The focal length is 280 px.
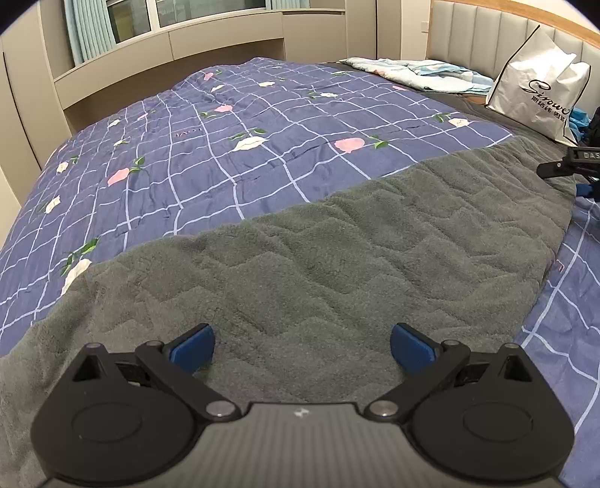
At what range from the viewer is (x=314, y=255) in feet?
0.595

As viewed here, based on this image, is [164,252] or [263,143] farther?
[263,143]

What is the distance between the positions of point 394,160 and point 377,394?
9.91 inches

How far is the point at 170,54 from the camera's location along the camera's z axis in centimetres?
106.5

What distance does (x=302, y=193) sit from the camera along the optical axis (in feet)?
0.902

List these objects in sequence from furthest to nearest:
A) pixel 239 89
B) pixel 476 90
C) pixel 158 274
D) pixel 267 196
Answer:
1. pixel 476 90
2. pixel 239 89
3. pixel 267 196
4. pixel 158 274

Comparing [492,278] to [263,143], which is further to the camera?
[263,143]

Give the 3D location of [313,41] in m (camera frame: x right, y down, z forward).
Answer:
(0.063, -1.395, 1.373)

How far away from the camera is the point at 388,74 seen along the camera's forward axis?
80.3cm

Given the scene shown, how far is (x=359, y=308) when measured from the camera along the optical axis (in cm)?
16.4

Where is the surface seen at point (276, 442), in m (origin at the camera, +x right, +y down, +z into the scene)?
(-0.006, 0.038, 0.049)

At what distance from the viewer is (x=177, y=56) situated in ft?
3.588

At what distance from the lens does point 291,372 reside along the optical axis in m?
0.141

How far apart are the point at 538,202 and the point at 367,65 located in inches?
39.69

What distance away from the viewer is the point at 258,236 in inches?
7.35

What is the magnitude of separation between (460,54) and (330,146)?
5.004 ft

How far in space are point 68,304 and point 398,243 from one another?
0.252m

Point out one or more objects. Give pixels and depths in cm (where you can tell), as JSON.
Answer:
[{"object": "headboard", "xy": [487, 33]}, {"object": "blue checked bedspread", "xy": [224, 149], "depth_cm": 36.9}]
